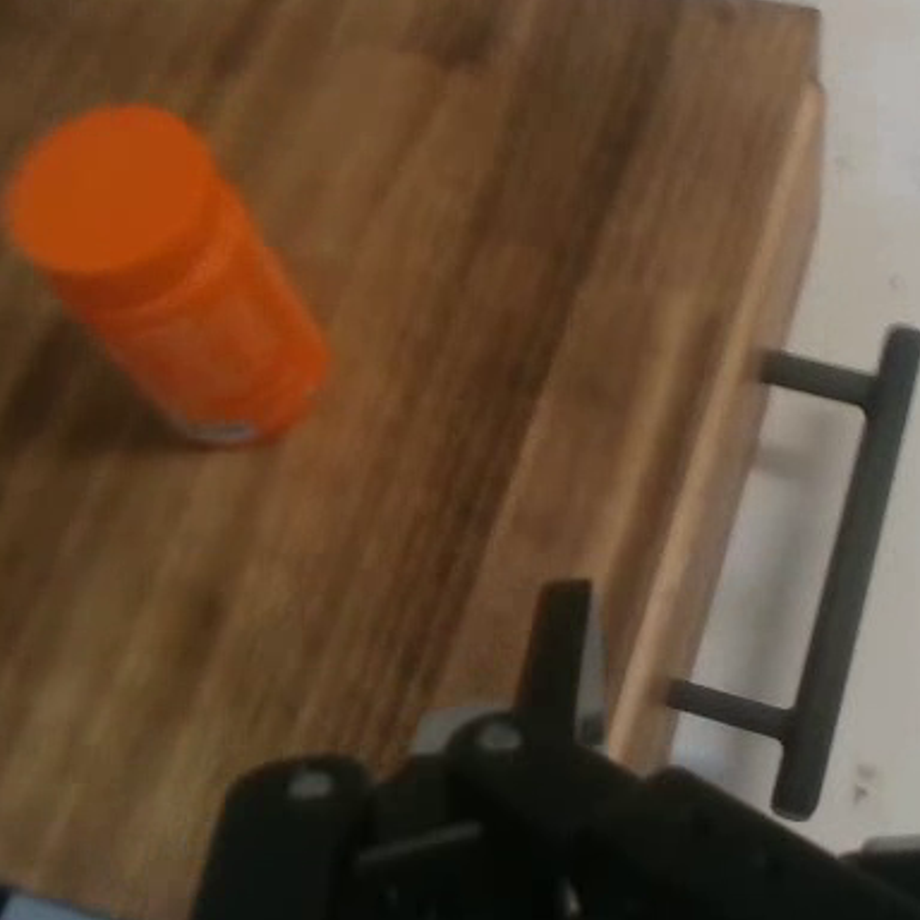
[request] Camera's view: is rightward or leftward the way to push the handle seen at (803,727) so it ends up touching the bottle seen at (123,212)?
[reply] leftward
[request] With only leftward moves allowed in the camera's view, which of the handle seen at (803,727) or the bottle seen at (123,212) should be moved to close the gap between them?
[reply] the handle
